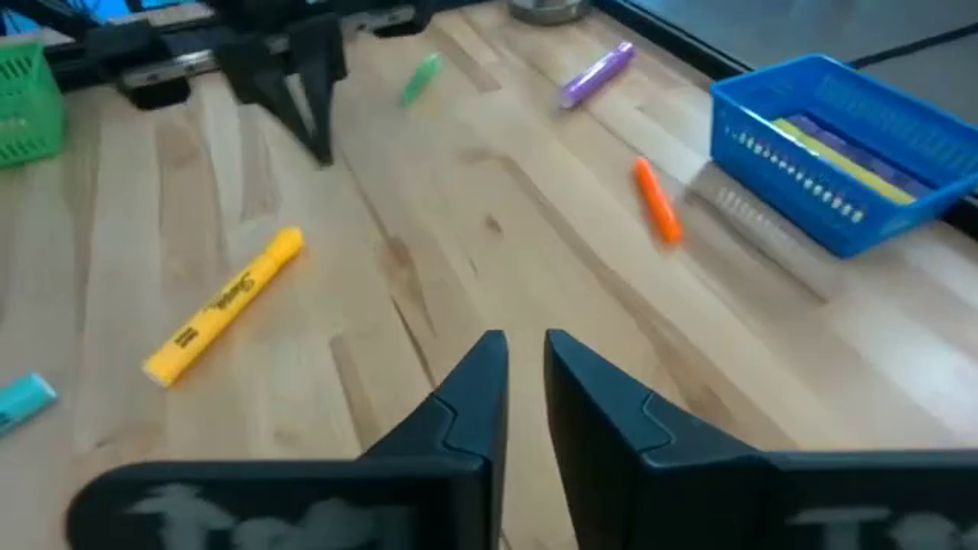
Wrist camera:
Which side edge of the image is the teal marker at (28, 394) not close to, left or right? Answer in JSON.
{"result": "right"}
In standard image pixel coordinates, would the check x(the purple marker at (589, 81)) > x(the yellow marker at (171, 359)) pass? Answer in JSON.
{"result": "yes"}
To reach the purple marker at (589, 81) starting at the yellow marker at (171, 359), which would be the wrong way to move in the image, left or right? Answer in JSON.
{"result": "left"}
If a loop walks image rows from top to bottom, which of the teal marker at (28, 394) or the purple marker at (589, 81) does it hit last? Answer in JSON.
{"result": "the teal marker"}
